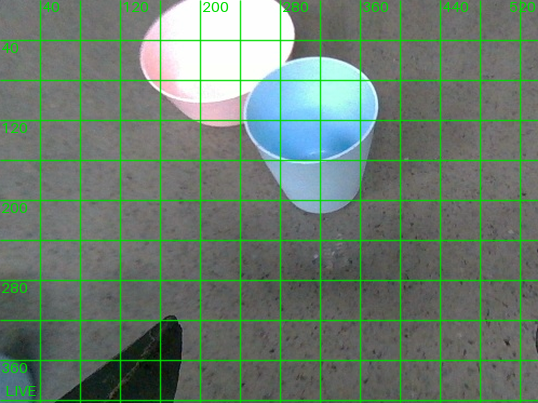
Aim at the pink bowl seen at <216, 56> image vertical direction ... up
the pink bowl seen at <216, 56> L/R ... left
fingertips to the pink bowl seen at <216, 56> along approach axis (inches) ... 12.9
